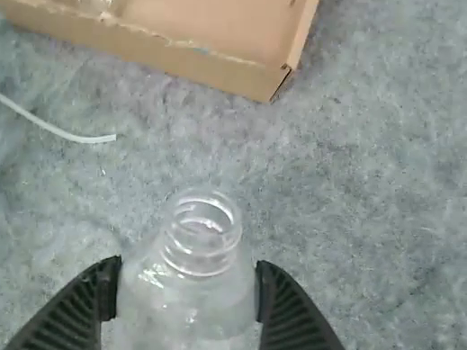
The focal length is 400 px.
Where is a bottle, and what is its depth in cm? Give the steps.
Location: (185, 295)
Edge pixels: (117, 305), (255, 305)
Size in the image = 255 - 117 = 138 px
Real size ≈ 4.4 cm
Depth = focal length * real size / size in the image = 400 * 4.4 / 138 = 12.8 cm
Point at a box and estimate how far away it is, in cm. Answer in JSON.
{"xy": [236, 41], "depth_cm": 22.1}
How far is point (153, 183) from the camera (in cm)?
22.3
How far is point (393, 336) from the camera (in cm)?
21.6
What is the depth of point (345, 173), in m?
0.219
